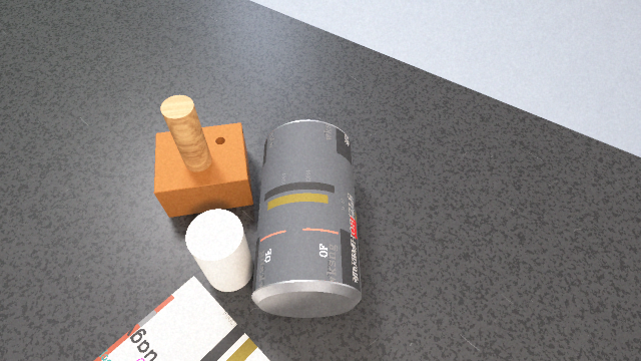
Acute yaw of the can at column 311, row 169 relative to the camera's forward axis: 4 degrees
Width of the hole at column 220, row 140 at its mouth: 7 mm
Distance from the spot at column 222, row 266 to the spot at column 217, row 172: 76 mm
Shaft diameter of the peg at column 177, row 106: 20 mm
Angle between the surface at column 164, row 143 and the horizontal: 0 degrees
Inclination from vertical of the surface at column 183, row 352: 90 degrees
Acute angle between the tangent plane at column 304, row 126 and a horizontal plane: 4 degrees
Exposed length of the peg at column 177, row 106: 56 mm
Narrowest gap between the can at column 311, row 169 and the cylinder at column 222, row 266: 5 mm
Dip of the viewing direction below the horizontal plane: 57 degrees
